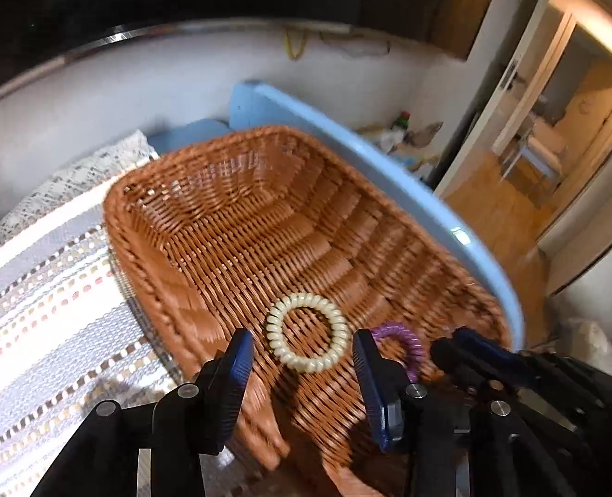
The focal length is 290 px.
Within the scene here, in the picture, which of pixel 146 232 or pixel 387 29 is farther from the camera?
pixel 387 29

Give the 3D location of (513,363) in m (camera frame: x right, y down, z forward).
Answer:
(0.118, 0.064, 0.121)

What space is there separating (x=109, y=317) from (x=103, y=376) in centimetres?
4.8

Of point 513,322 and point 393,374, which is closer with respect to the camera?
point 393,374

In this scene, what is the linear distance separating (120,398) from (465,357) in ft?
0.729

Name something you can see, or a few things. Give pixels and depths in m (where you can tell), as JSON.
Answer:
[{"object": "cream ring", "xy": [307, 332]}, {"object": "striped cloth", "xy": [32, 315]}, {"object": "basket", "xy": [228, 222], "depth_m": 0.244}]

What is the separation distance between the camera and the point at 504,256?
1.563m

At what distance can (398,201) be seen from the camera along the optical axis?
0.231 meters

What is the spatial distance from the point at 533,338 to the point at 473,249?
5.334 feet

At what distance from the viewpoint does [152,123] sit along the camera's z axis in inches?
11.97

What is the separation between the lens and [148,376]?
166 mm

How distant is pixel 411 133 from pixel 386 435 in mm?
897

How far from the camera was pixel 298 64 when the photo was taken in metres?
0.396

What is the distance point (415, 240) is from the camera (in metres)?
0.219

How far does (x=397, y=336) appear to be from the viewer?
206 millimetres

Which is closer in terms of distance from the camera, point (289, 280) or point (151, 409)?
point (151, 409)

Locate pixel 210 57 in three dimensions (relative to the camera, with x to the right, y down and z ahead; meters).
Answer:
(-0.120, -0.244, 0.292)

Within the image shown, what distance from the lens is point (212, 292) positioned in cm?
20.0
